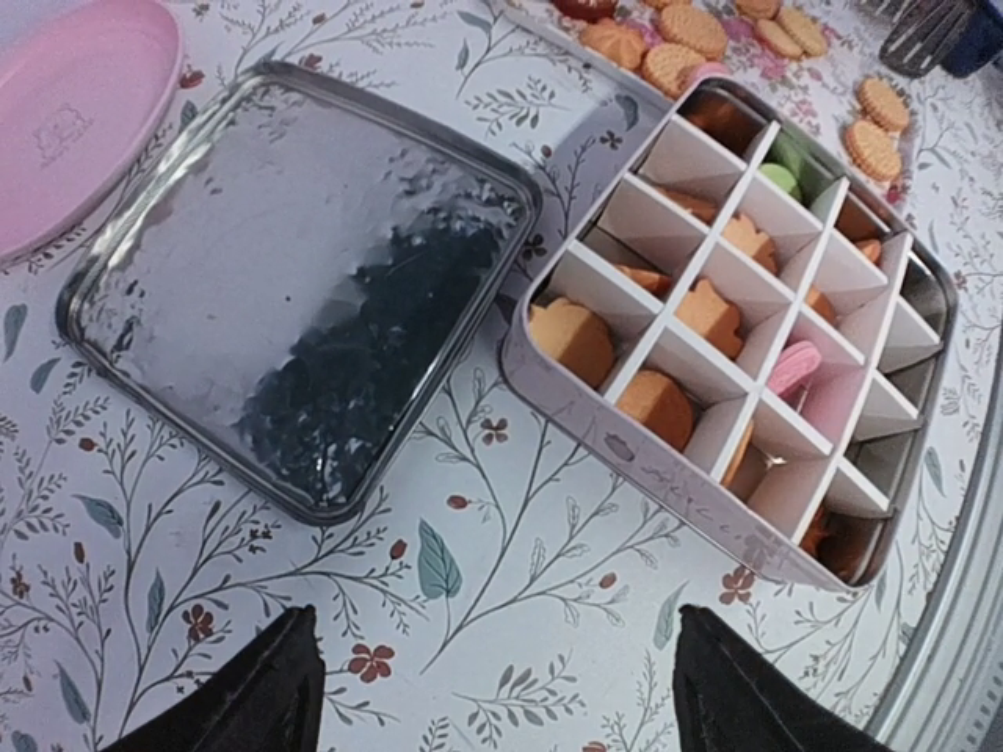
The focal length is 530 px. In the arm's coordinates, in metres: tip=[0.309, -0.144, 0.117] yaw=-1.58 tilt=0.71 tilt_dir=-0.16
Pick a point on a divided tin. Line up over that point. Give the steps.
Divided tin: at (840, 450)
Going straight down, the gripper lands at: (464, 569)
Gap right in the image ≈ 0.144 m
Gap up in the image ≈ 0.039 m
Image right, in the arm's axes = (cos(yaw), sin(yaw)) = (cos(-1.58), sin(-1.58)) = (-0.009, -1.000)
Image up, in the arm's axes = (-sin(yaw), cos(yaw)) = (1.000, -0.009)
Move = gap right × image right + gap up × image up = 0.144 × (-0.009, -1.000) + 0.039 × (1.000, -0.009) = (0.038, -0.144) m
Target = tip + move = (0.309, -0.144) + (0.038, -0.144) = (0.347, -0.288) m
Length of the move = √(0.038² + (-0.144)²) = 0.149 m
Already lined up (within 0.02 m)? 0.149 ≥ 0.02, so no
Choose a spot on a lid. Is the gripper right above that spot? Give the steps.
Lid: at (290, 289)
Going straight down, the gripper lands at: (464, 569)
Gap right in the image ≈ -0.078 m
Gap up in the image ≈ 0.116 m
Image right, in the arm's axes = (cos(yaw), sin(yaw)) = (cos(-1.58), sin(-1.58)) = (-0.009, -1.000)
Image up, in the arm's axes = (-sin(yaw), cos(yaw)) = (1.000, -0.009)
Move = gap right × image right + gap up × image up = -0.078 × (-0.009, -1.000) + 0.116 × (1.000, -0.009) = (0.117, 0.077) m
Target = tip + move = (0.309, -0.144) + (0.117, 0.077) = (0.426, -0.067) m
Length of the move = √(0.117² + 0.077²) = 0.140 m
Lined up (within 0.02 m)? 0.140 ≥ 0.02, so no
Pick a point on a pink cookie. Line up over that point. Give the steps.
Pink cookie: at (800, 361)
Going straight down, the gripper lands at: (464, 569)
Gap right in the image ≈ 0.133 m
Gap up in the image ≈ 0.078 m
Image right, in the arm's axes = (cos(yaw), sin(yaw)) = (cos(-1.58), sin(-1.58)) = (-0.009, -1.000)
Image up, in the arm's axes = (-sin(yaw), cos(yaw)) = (1.000, -0.009)
Move = gap right × image right + gap up × image up = 0.133 × (-0.009, -1.000) + 0.078 × (1.000, -0.009) = (0.077, -0.134) m
Target = tip + move = (0.309, -0.144) + (0.077, -0.134) = (0.386, -0.278) m
Length of the move = √(0.077² + (-0.134)²) = 0.155 m
Already lined up (within 0.02 m)? 0.155 ≥ 0.02, so no
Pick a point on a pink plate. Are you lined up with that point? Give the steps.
Pink plate: at (88, 85)
Going straight down, the gripper lands at: (464, 569)
Gap right in the image ≈ -0.245 m
Gap up in the image ≈ 0.259 m
Image right, in the arm's axes = (cos(yaw), sin(yaw)) = (cos(-1.58), sin(-1.58)) = (-0.009, -1.000)
Image up, in the arm's axes = (-sin(yaw), cos(yaw)) = (1.000, -0.009)
Move = gap right × image right + gap up × image up = -0.245 × (-0.009, -1.000) + 0.259 × (1.000, -0.009) = (0.261, 0.243) m
Target = tip + move = (0.309, -0.144) + (0.261, 0.243) = (0.570, 0.099) m
Length of the move = √(0.261² + 0.243²) = 0.357 m
Lined up (within 0.02 m)? 0.357 ≥ 0.02, so no
